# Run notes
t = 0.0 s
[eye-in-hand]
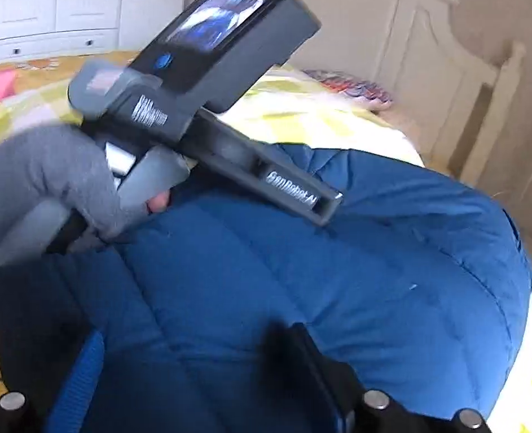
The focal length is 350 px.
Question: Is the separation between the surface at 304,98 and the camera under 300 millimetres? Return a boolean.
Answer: false

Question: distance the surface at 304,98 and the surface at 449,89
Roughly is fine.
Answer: ~869 millimetres

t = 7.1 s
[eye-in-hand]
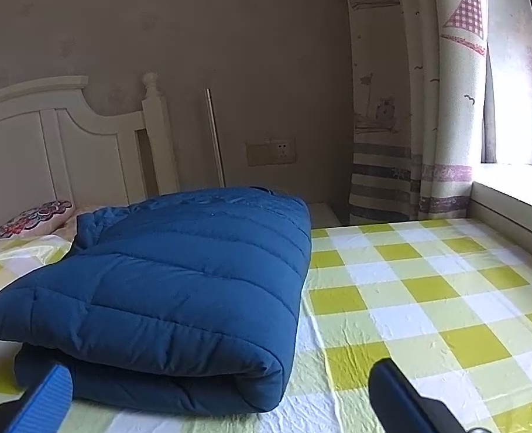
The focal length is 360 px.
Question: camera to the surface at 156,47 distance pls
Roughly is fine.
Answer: ~1209 millimetres

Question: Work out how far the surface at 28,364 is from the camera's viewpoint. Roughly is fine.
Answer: ~261 millimetres

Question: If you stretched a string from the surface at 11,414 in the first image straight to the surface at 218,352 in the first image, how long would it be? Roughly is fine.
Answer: ~74 millimetres

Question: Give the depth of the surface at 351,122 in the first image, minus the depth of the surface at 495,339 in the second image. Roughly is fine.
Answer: 268 millimetres

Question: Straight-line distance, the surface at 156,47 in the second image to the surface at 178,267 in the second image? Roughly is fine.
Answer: ~1197 millimetres

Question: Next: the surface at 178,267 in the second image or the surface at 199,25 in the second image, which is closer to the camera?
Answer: the surface at 178,267 in the second image

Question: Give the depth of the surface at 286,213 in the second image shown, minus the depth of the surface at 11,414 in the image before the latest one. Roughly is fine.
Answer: 396 millimetres

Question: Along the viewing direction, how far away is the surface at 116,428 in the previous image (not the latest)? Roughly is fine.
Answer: ~86 millimetres

